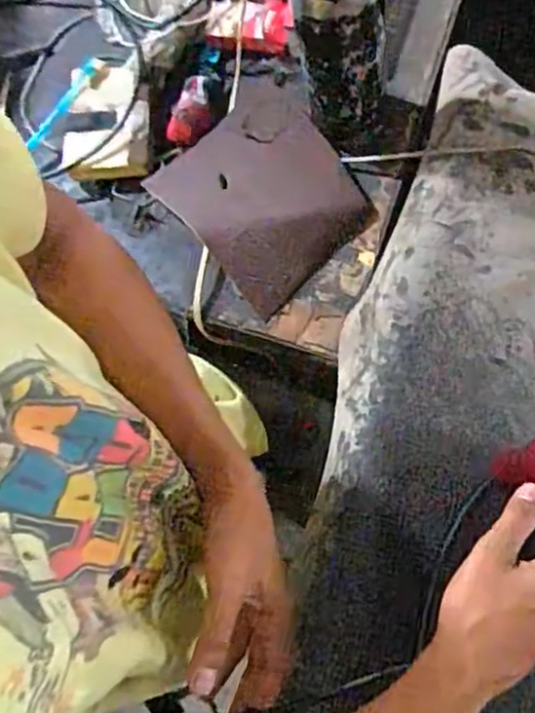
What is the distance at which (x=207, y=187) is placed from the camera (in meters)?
0.74

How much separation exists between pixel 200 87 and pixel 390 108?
0.23 metres

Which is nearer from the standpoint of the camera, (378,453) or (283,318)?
(378,453)

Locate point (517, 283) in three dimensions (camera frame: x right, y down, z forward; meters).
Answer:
(0.253, -0.074, 0.624)

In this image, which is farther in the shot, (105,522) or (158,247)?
(158,247)

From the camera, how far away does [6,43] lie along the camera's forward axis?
85.6 centimetres

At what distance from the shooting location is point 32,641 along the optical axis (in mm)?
287

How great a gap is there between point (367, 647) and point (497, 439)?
21.3 cm

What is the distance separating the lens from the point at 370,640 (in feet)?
1.78

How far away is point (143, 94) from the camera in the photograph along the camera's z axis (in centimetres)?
75.3

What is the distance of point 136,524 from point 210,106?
529 millimetres

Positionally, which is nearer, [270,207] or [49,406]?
[49,406]

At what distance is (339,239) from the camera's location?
715mm

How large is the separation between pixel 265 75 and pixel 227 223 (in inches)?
8.17

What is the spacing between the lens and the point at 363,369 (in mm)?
640

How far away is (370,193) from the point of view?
2.360 feet

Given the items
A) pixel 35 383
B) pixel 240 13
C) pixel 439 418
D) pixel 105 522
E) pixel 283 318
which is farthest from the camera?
pixel 240 13

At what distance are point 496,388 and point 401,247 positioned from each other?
0.568 feet

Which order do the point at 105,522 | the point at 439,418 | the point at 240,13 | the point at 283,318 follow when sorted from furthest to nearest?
the point at 240,13
the point at 283,318
the point at 439,418
the point at 105,522

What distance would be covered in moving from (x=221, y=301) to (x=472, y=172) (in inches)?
11.91

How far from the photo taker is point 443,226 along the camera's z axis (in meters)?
0.65

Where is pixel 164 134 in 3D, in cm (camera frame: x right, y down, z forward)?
(-11.3, -25.2, 75.1)

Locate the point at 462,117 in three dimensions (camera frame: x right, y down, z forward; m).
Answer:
(0.214, -0.262, 0.677)
